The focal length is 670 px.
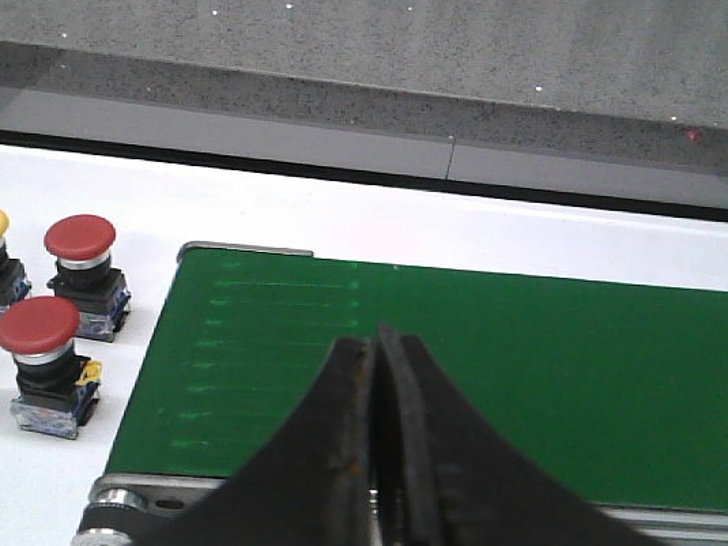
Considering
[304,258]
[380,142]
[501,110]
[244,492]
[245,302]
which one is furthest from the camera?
[380,142]

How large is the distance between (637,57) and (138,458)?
0.564 meters

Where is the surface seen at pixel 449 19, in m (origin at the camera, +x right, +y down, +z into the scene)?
(0.086, -0.255, 0.658)

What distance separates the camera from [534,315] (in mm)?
383

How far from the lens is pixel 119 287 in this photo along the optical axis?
0.423 meters

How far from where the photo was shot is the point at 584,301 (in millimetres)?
394

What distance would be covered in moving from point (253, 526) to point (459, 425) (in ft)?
0.108

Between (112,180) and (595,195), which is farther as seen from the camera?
(595,195)

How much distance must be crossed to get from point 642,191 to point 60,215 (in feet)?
1.601

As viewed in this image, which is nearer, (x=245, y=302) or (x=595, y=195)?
(x=245, y=302)

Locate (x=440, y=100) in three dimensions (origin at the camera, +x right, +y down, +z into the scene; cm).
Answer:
(6.2, -13.9, 53.0)

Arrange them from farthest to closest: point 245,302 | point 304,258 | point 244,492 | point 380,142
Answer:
1. point 380,142
2. point 304,258
3. point 245,302
4. point 244,492

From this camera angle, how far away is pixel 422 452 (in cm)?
8.0

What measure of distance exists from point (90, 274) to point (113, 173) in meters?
0.196

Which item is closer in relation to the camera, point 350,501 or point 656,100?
point 350,501

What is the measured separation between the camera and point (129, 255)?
491 millimetres

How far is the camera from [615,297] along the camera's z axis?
40.0 cm

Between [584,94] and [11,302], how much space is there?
455 millimetres

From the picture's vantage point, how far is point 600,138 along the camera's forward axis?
0.546 meters

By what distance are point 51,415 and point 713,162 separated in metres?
0.526

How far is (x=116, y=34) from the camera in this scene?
1.805 ft

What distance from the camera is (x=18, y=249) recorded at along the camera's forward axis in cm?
48.4

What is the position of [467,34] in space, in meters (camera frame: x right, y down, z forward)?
(0.100, -0.231, 0.633)
